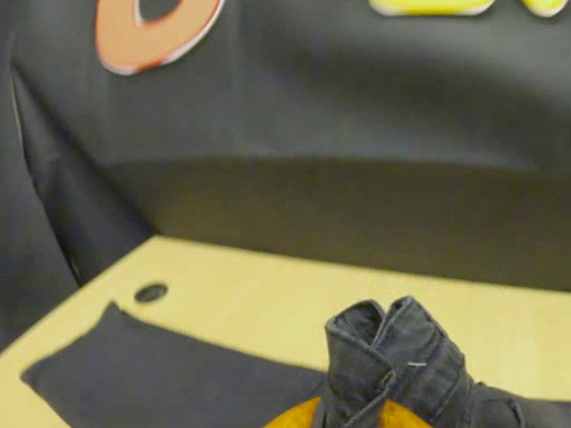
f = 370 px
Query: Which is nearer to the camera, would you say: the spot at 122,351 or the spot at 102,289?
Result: The spot at 122,351 is nearer the lens.
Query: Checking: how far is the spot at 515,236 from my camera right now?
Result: The camera is 353 mm from the spot at 515,236.
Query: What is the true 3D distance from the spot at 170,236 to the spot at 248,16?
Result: It's about 439 mm.
